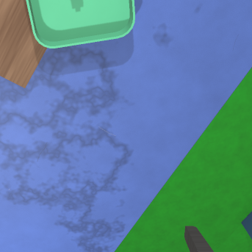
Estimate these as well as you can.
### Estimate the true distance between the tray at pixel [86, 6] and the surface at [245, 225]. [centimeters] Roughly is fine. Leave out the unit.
182

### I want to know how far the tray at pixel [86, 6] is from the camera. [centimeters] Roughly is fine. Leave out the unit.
33

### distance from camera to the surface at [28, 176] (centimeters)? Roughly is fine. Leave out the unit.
42

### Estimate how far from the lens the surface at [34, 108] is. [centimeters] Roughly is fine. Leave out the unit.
38

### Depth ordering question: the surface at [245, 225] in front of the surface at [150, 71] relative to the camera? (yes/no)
no

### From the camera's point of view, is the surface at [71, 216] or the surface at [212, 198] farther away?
surface at [212, 198]

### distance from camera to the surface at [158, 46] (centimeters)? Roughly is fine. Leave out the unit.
37

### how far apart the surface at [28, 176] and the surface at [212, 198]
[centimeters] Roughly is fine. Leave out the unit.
150

